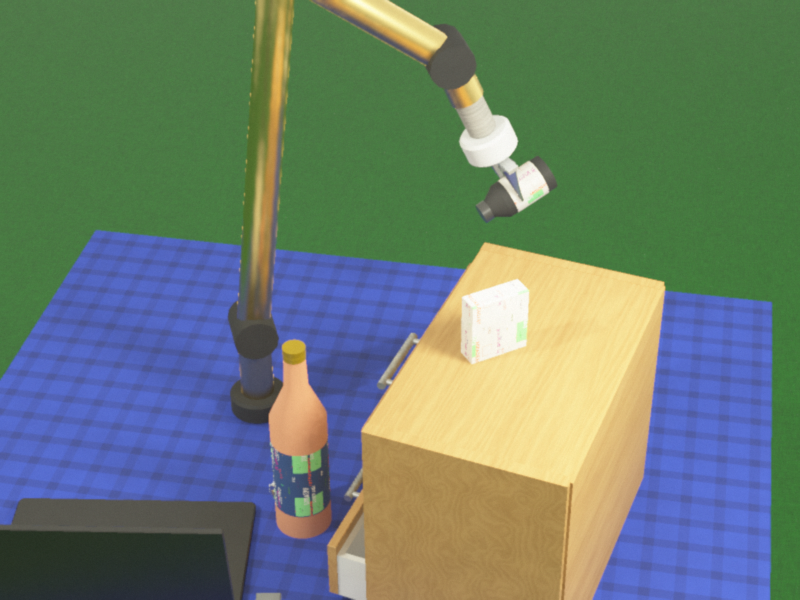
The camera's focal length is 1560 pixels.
Query: distance camera the bottle @ (508, 199)
A) 220cm B) 125cm C) 71cm D) 40cm
Result: A
Query: Camera distance of the laptop @ (125, 550)?
A) 186cm B) 114cm
Result: A
Query: Find the distance between the box @ (494, 321) and the camera.
A) 187cm B) 85cm
Result: A
Query: Estimate how far from the lens the spot at (181, 330) is.
A) 154cm B) 95cm C) 250cm
Result: C
